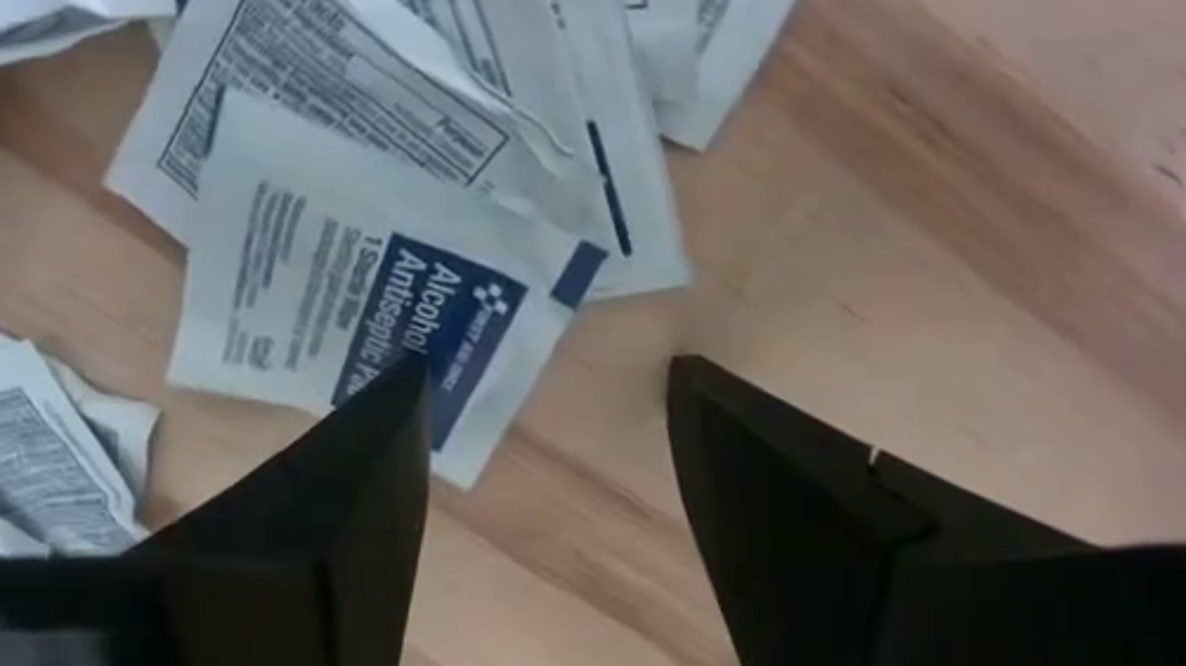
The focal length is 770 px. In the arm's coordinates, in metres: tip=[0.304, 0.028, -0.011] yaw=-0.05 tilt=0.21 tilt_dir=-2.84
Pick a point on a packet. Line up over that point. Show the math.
Packet: pixel (362, 301)
Where the gripper would land: (569, 384)
Error right in the picture ≈ -0.029 m
Error up in the picture ≈ 0.014 m
Picture right, in the arm's axes = (cos(yaw), sin(yaw)) = (cos(-0.05), sin(-0.05)) = (0.999, -0.050)
Picture up, in the arm's axes = (-sin(yaw), cos(yaw)) = (0.050, 0.999)
Move = error right × picture right + error up × picture up = -0.029 × (0.999, -0.050) + 0.014 × (0.050, 0.999) = (-0.028, 0.015) m
Goal = tip + move = (0.304, 0.028) + (-0.028, 0.015) = (0.276, 0.043) m
Length of the move = √((-0.028)² + 0.015²) = 0.032 m
Lined up before the move (within 0.02 m)? 0.032 ≥ 0.02, so no
